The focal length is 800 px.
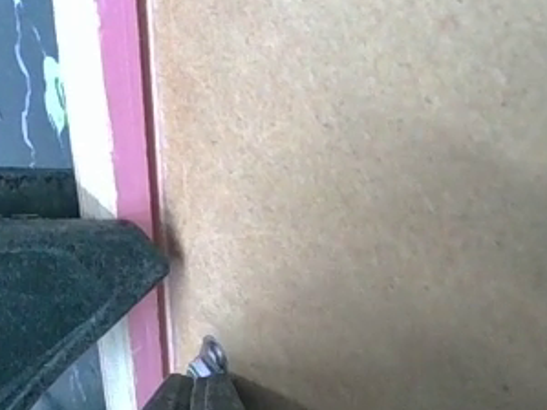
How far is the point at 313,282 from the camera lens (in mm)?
116

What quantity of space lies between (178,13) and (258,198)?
3.0cm

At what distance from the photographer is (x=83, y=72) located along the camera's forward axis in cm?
13.4

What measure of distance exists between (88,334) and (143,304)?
0.065ft

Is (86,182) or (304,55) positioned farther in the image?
(86,182)

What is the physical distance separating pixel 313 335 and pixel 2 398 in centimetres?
5.8

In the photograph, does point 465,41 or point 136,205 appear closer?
point 465,41

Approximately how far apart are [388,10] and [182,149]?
0.174 feet

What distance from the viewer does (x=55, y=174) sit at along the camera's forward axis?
156 millimetres

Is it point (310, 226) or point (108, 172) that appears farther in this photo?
point (108, 172)

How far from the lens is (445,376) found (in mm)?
100

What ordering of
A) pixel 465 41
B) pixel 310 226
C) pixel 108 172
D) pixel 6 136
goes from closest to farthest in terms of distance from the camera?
1. pixel 465 41
2. pixel 310 226
3. pixel 108 172
4. pixel 6 136

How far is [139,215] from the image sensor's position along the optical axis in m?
0.14

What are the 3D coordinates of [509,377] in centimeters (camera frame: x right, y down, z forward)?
(2.7, 2.0, 9.2)

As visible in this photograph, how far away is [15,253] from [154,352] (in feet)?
0.14

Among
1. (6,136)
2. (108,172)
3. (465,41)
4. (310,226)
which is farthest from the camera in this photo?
(6,136)

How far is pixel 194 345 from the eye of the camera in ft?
0.50

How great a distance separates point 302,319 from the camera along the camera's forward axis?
0.12m

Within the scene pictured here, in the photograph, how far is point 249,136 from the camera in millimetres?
117

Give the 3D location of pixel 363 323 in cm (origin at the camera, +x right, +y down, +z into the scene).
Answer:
(1.2, 1.6, 11.0)

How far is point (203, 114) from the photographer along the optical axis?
0.12 metres

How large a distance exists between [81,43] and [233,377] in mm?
65

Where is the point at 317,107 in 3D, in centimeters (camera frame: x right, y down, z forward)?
(0.5, -1.2, 10.3)
